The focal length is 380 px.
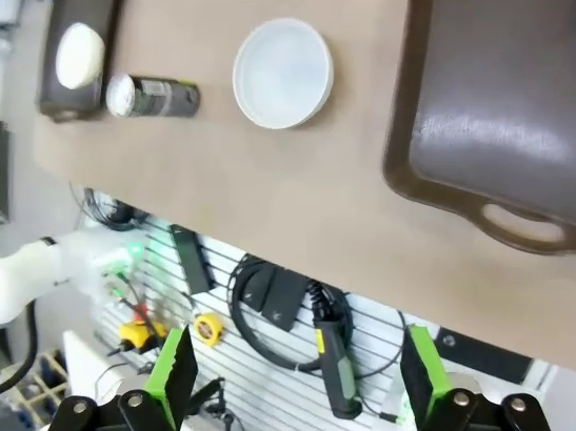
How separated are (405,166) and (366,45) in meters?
0.131

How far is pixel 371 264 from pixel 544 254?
7.11 inches

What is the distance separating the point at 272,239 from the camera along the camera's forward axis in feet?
1.503

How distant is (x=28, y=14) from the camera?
2.316 meters

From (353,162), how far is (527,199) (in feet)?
0.587

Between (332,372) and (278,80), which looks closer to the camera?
(278,80)

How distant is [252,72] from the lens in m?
0.401

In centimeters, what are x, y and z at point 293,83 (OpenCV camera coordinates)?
(0.6, -14.8, 41.1)

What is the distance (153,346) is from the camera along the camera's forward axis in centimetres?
79.5

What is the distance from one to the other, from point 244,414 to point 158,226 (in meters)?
0.445

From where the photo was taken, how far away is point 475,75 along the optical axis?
309mm

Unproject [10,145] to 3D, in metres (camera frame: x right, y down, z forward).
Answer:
(-2.444, -0.641, 2.697)

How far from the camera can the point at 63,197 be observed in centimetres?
224.4

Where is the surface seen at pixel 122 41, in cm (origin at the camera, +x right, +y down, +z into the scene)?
(-27.5, -29.3, 55.2)

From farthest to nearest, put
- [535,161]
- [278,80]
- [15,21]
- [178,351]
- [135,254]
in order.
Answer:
[15,21]
[135,254]
[278,80]
[535,161]
[178,351]

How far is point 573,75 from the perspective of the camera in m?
0.259

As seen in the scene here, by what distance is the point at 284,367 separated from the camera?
0.653 metres

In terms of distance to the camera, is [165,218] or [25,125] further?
[25,125]

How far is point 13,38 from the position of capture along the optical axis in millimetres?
2503

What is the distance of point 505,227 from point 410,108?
145mm

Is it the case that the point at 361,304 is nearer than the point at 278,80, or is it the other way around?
the point at 278,80

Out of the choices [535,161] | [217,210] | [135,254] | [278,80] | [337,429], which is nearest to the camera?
[535,161]

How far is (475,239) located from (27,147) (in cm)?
314.1
